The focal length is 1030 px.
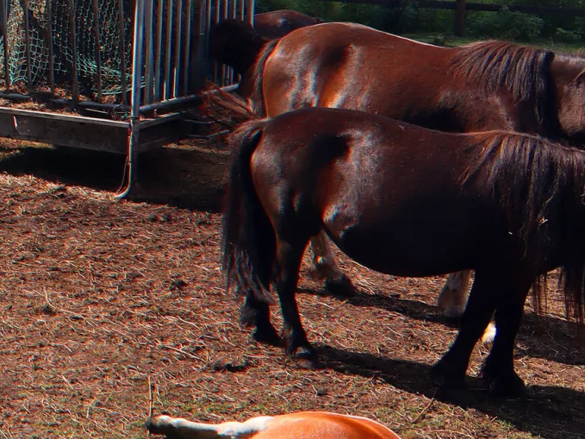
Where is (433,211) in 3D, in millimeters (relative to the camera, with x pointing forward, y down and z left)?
(4382, -33, -579)

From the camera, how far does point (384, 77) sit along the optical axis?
5.99 m

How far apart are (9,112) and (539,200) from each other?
4941 millimetres

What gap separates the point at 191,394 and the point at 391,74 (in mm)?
2443

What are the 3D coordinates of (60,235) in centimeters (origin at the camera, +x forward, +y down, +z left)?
(660, 11, 152)

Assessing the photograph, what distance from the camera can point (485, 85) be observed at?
5.67m

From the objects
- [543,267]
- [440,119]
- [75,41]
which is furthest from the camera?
[75,41]

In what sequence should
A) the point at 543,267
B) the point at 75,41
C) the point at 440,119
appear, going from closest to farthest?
the point at 543,267, the point at 440,119, the point at 75,41

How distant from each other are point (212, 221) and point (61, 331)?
2.31m

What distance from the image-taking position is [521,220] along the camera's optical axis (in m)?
4.29

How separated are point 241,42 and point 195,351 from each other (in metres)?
3.75

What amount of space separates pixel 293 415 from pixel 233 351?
149cm

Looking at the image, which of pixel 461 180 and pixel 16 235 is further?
pixel 16 235

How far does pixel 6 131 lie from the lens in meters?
8.04

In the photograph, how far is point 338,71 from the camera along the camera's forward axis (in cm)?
628

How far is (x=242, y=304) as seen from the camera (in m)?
5.30

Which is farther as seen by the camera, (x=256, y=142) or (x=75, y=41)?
(x=75, y=41)

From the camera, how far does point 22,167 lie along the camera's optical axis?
8417 mm

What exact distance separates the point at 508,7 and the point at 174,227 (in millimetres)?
10415

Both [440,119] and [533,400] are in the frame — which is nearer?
[533,400]

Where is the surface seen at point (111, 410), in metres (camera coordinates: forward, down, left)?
(4.20, 0.79, 0.75)

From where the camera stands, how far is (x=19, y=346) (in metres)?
4.80

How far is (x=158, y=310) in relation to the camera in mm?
5440
